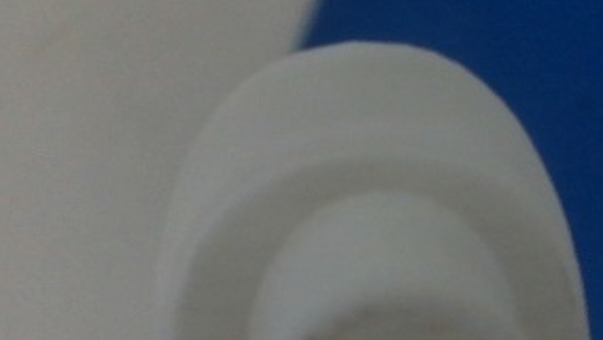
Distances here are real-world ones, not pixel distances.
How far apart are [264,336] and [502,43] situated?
2.53 inches

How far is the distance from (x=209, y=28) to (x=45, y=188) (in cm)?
4.6

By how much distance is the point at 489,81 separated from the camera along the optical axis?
0.548ft

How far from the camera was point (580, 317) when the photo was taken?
173 millimetres

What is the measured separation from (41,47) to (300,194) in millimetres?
86

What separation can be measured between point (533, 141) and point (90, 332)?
9.6cm

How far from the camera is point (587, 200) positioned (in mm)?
167

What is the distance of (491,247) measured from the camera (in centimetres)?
12.3

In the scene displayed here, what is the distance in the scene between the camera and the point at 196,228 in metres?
0.12

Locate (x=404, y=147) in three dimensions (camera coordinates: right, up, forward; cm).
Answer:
(1.3, 0.3, 12.0)

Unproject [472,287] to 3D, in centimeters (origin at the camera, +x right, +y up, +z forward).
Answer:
(2.0, -1.4, 11.2)

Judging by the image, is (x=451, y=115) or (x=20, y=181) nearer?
(x=451, y=115)

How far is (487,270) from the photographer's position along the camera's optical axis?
118 mm

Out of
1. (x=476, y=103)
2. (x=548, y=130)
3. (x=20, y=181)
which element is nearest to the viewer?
(x=476, y=103)

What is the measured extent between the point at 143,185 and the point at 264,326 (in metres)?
0.05

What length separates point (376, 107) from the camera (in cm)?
12.7

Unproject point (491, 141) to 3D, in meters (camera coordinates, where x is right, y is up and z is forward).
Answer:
(0.027, 0.004, 0.134)

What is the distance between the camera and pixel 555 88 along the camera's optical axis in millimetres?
164

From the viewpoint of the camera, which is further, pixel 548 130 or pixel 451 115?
pixel 548 130

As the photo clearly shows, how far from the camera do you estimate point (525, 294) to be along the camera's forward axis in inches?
5.38

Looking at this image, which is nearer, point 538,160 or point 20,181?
point 538,160

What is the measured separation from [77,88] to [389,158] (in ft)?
0.28

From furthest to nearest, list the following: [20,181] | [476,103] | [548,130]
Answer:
[20,181] → [548,130] → [476,103]
